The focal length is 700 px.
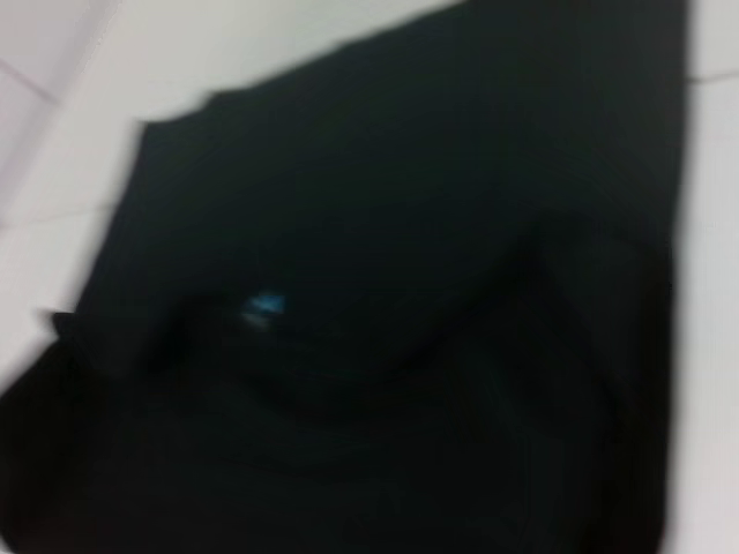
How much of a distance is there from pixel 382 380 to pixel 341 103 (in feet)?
0.763

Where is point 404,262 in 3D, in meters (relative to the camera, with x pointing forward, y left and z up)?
(0.409, -0.017, 0.009)

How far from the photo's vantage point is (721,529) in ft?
0.862

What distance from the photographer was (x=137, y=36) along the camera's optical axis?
0.798 m

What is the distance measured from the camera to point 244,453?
0.412 metres

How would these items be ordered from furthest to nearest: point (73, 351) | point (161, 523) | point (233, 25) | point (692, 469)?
point (233, 25) → point (73, 351) → point (161, 523) → point (692, 469)

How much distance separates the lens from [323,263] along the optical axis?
0.447 metres

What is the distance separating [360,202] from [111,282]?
0.800 feet

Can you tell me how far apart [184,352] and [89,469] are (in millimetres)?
102

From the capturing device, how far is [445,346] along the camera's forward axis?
1.198 feet

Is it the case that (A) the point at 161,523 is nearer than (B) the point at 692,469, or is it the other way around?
(B) the point at 692,469

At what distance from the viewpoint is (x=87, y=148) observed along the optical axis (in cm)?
73.1

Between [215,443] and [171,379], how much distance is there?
0.233ft

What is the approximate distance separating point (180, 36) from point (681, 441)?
2.102 feet

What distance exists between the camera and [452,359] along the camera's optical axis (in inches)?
14.15

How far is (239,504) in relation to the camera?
0.396 m

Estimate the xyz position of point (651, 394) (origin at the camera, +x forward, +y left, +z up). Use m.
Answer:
(0.299, -0.117, -0.049)

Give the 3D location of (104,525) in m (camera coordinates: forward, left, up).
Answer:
(0.449, 0.173, -0.157)

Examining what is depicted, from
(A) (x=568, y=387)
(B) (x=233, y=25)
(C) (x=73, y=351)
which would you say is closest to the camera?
(A) (x=568, y=387)

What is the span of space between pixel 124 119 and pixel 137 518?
1.413 feet

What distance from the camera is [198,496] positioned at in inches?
16.38

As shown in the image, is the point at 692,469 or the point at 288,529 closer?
the point at 692,469
